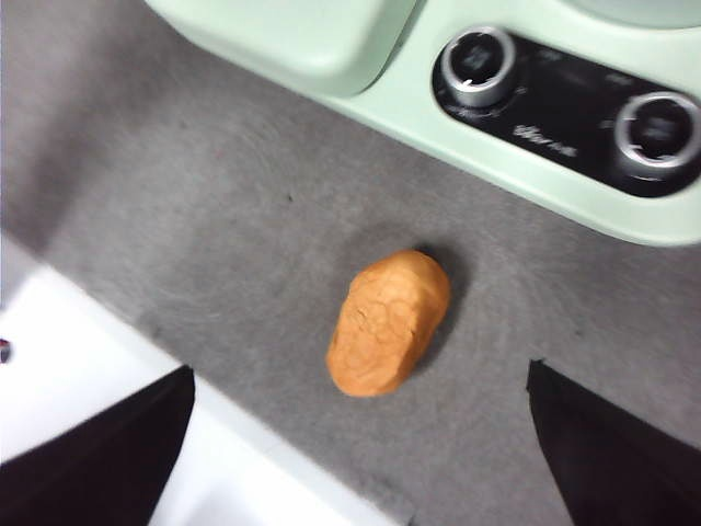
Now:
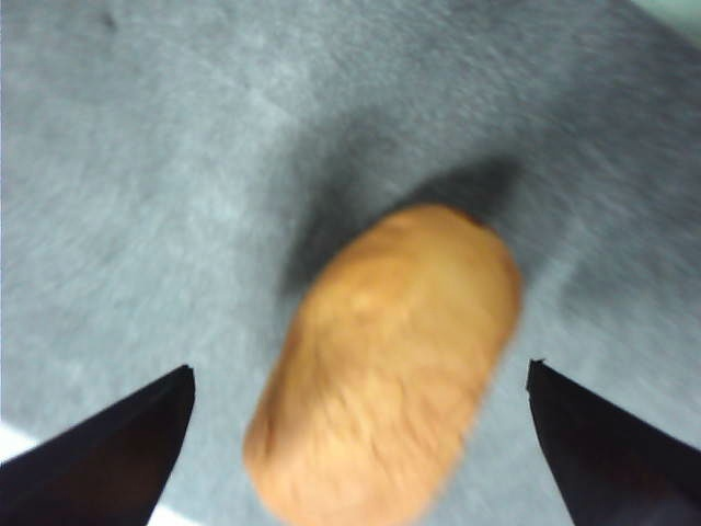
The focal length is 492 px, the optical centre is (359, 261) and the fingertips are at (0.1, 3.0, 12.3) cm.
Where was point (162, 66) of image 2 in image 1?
[307, 212]
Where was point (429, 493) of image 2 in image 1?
[399, 358]
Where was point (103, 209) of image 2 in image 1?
[278, 271]
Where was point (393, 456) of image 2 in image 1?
[384, 340]
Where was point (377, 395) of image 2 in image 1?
[377, 312]
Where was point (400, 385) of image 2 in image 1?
[385, 307]
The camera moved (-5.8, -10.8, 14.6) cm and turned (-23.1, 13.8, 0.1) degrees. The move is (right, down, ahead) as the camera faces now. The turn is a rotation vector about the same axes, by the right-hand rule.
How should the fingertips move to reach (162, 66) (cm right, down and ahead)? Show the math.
Match in image 1: (307, 212)
Lens distortion: small
Corrected for the turn = (307, 212) rotated by (23.1, -13.8, -0.1) degrees = (163, -21)
Parallax in y = -21 - 66 = -87 px
Pixels from centre = -21 - 261 = -282 px
Depth = (focal length * move down - pixels from centre * move ahead) / parallax = (492 * (-10.8) - (-282) * 14.6) / (-87) = (-5313.6 - (-4117.2)) / (-87) = -1196.4 / (-87) = 13.8 cm
Right of the camera = (x - centre x) * depth / focal length = (162 - 359) * 13.8 / 492 = -5.5 cm
Down from the camera = (y - centre y) * depth / focal length = (66 - 261) * 13.8 / 492 = -5.5 cm
From the fingertips = (right, down, depth) - fingertips = (-5.5, -5.5, 13.8) - (0.1, 3.0, 12.3) = (-5.6, -8.5, 1.5) cm
Is that point where the fingertips would close? no
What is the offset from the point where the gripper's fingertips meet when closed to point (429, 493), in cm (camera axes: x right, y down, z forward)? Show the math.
Match in image 1: (399, 358)
Lens distortion: small
Corrected for the turn = (399, 358) rotated by (23.1, -13.8, -0.1) degrees = (278, 156)
Parallax in y = 156 - 493 = -337 px
Pixels from centre = 156 - 261 = -105 px
Depth = (focal length * move down - pixels from centre * move ahead) / parallax = (492 * (-10.8) - (-105) * 14.6) / (-337) = (-5313.6 - (-1533)) / (-337) = -3780.6 / (-337) = 11.2 cm
Right of the camera = (x - centre x) * depth / focal length = (429 - 359) * 11.2 / 492 = 1.6 cm
Down from the camera = (y - centre y) * depth / focal length = (493 - 261) * 11.2 / 492 = 5.3 cm
From the fingertips = (right, down, depth) - fingertips = (1.6, 5.3, 11.2) - (0.1, 3.0, 12.3) = (1.5, 2.3, -1.1) cm
Is that point where the fingertips would close? maybe
